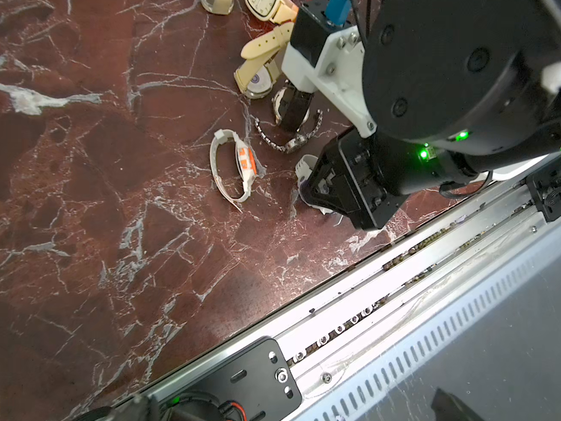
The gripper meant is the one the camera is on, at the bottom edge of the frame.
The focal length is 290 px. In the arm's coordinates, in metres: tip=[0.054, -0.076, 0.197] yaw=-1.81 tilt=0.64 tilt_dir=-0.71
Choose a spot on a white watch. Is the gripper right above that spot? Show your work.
White watch: pixel (274, 8)
Spot straight below the gripper: (230, 318)
Gap right in the image ≈ 0.033 m
Gap up in the image ≈ 0.281 m
Image right, in the arm's axes = (cos(yaw), sin(yaw)) = (cos(-1.81), sin(-1.81)) = (-0.237, -0.972)
Image up, in the arm's axes = (-sin(yaw), cos(yaw)) = (0.972, -0.237)
Move = gap right * image right + gap up * image up = 0.033 * (-0.237, -0.972) + 0.281 * (0.972, -0.237) = (0.265, -0.099) m
Target = tip + move = (0.054, -0.076) + (0.265, -0.099) = (0.319, -0.175) m
Length of the move = sqrt(0.265^2 + (-0.099)^2) = 0.283 m
Lined up (within 0.02 m)? 0.283 >= 0.02, so no
